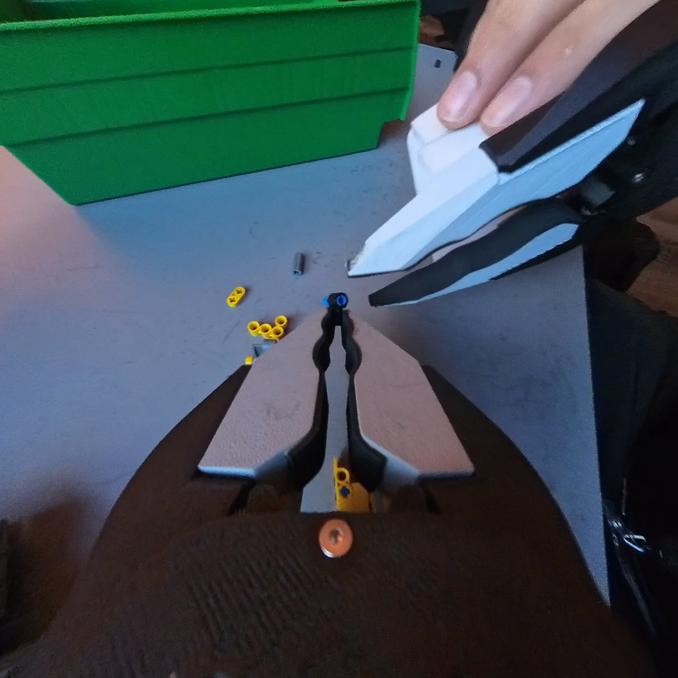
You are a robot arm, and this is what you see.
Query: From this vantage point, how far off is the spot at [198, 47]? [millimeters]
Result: 165
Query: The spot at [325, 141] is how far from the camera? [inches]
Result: 9.8
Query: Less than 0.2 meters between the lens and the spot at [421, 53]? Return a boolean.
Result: false
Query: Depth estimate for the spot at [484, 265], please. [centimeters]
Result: 13.7
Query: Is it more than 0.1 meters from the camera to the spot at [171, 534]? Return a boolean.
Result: false
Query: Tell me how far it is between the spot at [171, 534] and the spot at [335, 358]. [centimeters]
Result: 14.0
